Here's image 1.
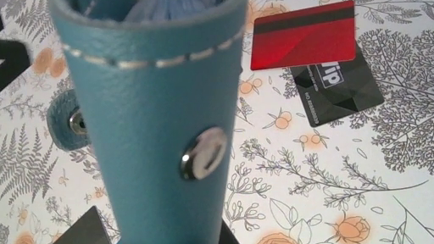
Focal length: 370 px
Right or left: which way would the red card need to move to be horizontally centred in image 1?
left
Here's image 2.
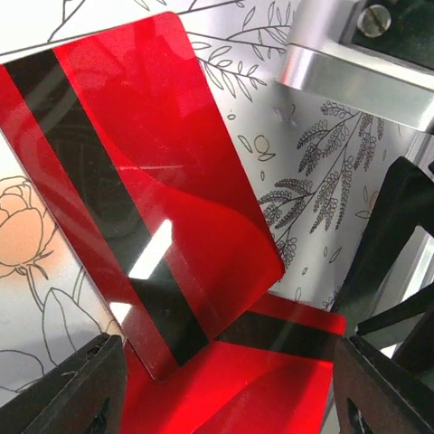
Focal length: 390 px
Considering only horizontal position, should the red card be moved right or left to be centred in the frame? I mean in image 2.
right
